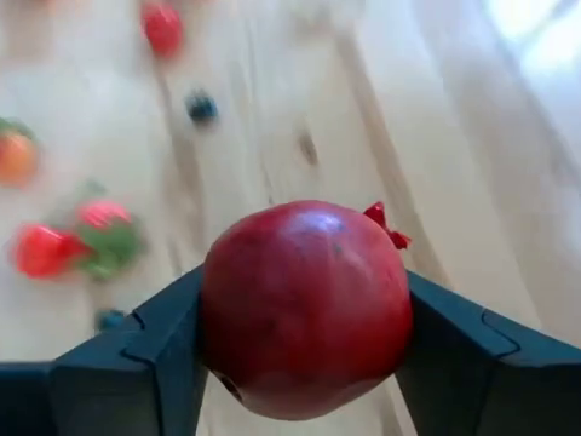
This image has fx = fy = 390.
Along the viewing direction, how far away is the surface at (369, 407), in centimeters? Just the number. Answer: 18.9
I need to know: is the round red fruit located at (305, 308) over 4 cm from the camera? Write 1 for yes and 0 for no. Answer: 1
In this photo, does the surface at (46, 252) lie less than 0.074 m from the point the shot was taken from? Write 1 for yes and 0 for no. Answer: 0
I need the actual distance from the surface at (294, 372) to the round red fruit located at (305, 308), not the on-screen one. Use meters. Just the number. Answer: 0.013
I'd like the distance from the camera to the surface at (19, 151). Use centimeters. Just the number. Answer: 18.8
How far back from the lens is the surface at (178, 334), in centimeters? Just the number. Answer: 6.8
